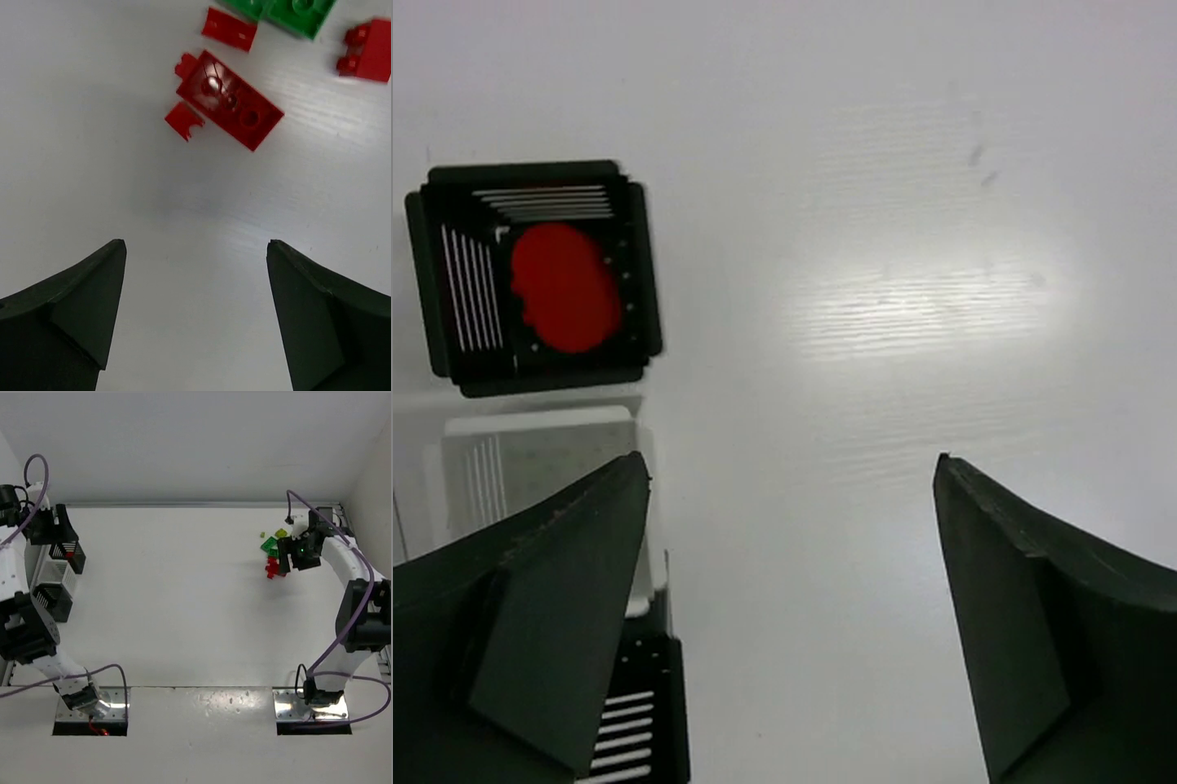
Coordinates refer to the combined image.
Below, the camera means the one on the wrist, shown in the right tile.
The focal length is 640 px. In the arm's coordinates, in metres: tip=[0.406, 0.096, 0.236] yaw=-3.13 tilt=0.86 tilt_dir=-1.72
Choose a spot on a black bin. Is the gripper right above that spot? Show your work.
Black bin: pixel (534, 384)
Going straight down, the gripper lands at: (730, 413)
Offset right in the picture ≈ -0.083 m
Offset up in the picture ≈ 0.020 m
Picture right, in the arm's axes = (cos(yaw), sin(yaw)) = (cos(-3.13), sin(-3.13)) = (-1.000, -0.012)
Picture up, in the arm's axes = (-sin(yaw), cos(yaw)) = (0.012, -1.000)
Move = offset right × picture right + offset up × picture up = -0.083 × (-1.000, -0.012) + 0.020 × (0.012, -1.000) = (0.083, -0.019) m
New position = tip + move = (0.406, 0.096) + (0.083, -0.019) = (0.489, 0.077) m
Length of the move = √(0.083² + (-0.019)²) = 0.085 m
Lined up (within 0.02 m)? 0.085 ≥ 0.02, so no
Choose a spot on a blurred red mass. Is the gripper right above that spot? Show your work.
Blurred red mass: pixel (563, 290)
Going straight down, the gripper lands at: (730, 413)
Offset right in the picture ≈ -0.080 m
Offset up in the picture ≈ 0.063 m
Picture right, in the arm's axes = (cos(yaw), sin(yaw)) = (cos(-3.13), sin(-3.13)) = (-1.000, -0.012)
Picture up, in the arm's axes = (-sin(yaw), cos(yaw)) = (0.012, -1.000)
Move = offset right × picture right + offset up × picture up = -0.080 × (-1.000, -0.012) + 0.063 × (0.012, -1.000) = (0.081, -0.062) m
New position = tip + move = (0.406, 0.096) + (0.081, -0.062) = (0.487, 0.034) m
Length of the move = √(0.081² + (-0.062)²) = 0.102 m
Lined up (within 0.02 m)? 0.102 ≥ 0.02, so no
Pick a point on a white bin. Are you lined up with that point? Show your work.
White bin: pixel (517, 458)
Going straight down, the gripper lands at: (730, 413)
Offset right in the picture ≈ -0.092 m
Offset up in the picture ≈ -0.010 m
Picture right, in the arm's axes = (cos(yaw), sin(yaw)) = (cos(-3.13), sin(-3.13)) = (-1.000, -0.012)
Picture up, in the arm's axes = (-sin(yaw), cos(yaw)) = (0.012, -1.000)
Move = offset right × picture right + offset up × picture up = -0.092 × (-1.000, -0.012) + (-0.010) × (0.012, -1.000) = (0.092, 0.011) m
New position = tip + move = (0.406, 0.096) + (0.092, 0.011) = (0.498, 0.107) m
Length of the move = √(0.092² + 0.011²) = 0.093 m
Lined up (within 0.02 m)? 0.093 ≥ 0.02, so no
